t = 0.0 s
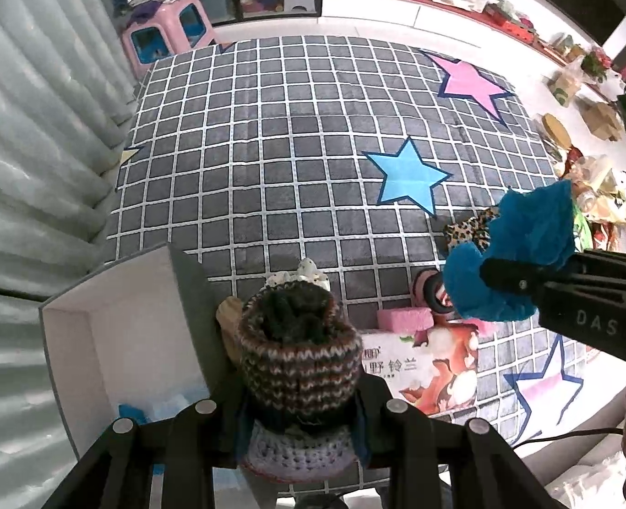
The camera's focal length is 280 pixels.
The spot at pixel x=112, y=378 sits 26.8 centimeters from the camera.
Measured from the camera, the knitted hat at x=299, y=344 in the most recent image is 7.2 centimeters away.
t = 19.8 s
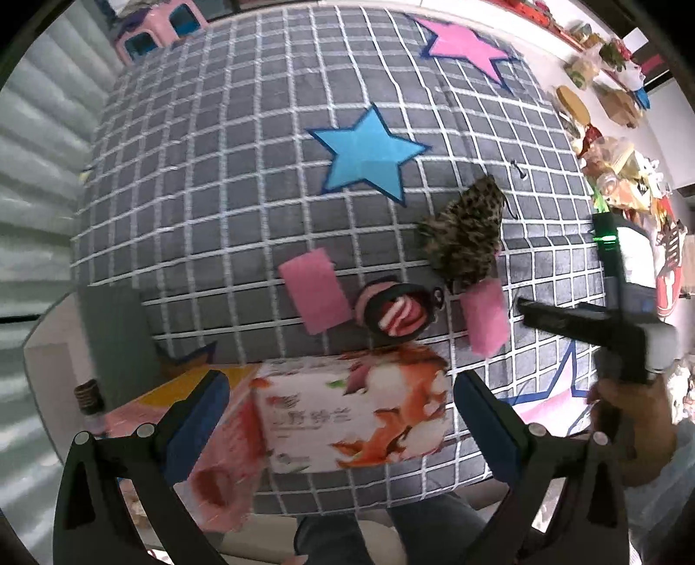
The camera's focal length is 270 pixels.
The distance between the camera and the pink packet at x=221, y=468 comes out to 11.1 centimeters.
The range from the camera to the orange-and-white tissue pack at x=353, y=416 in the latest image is 18.2 centimeters.
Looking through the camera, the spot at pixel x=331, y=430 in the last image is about 18.2 centimeters away.
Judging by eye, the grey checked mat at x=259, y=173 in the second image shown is 24.5 centimeters from the camera.
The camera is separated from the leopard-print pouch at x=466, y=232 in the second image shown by 21.8 centimeters.
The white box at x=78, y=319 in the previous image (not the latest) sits 26.6 centimeters from the camera.
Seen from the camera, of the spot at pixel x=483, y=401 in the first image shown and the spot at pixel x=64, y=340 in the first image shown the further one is the spot at pixel x=483, y=401 in the first image shown.
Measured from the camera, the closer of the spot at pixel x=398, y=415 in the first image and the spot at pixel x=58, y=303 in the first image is the spot at pixel x=398, y=415 in the first image.
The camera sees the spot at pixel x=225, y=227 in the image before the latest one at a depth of 32.9 centimeters.
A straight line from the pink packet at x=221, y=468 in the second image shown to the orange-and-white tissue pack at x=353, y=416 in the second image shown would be 10.2 centimeters long.
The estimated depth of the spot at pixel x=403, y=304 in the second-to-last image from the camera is 32.0 centimeters.
